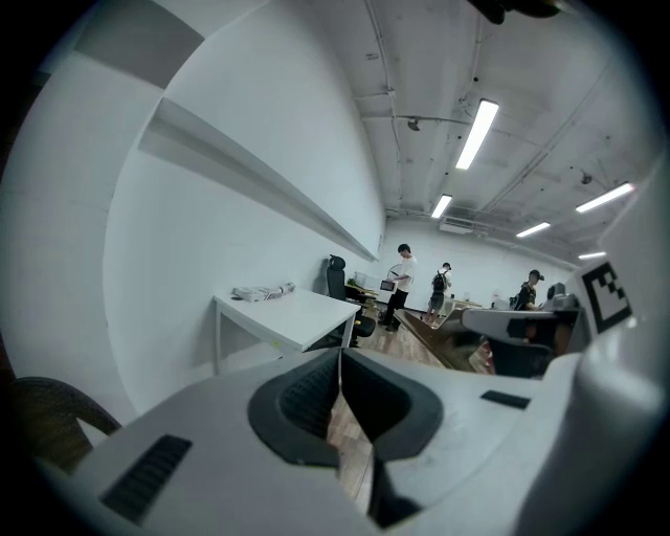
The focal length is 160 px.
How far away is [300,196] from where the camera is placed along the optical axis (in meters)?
1.100

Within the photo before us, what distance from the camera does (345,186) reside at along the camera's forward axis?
1711 mm

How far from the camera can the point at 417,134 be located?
6.672 ft

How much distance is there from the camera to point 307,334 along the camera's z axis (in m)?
0.595

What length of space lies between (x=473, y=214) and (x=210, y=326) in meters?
6.367

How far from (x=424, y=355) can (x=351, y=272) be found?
195.4cm

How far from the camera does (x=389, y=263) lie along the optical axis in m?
5.320

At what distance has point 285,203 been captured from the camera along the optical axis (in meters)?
1.124

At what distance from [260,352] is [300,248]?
3.119ft

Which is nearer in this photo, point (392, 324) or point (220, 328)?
point (220, 328)

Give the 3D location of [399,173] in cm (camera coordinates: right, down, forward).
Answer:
(131.7, -198.1, 289.9)

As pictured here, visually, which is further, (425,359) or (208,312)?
(425,359)

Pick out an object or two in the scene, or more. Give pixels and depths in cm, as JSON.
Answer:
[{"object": "table", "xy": [297, 313], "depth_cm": 80.2}]

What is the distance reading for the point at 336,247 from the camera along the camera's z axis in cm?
221.7

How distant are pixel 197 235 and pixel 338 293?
1542mm

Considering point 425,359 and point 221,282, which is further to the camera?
point 425,359

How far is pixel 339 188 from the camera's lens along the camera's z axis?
1570 mm

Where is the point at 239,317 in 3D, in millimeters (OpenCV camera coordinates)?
(-442, 229, 637)
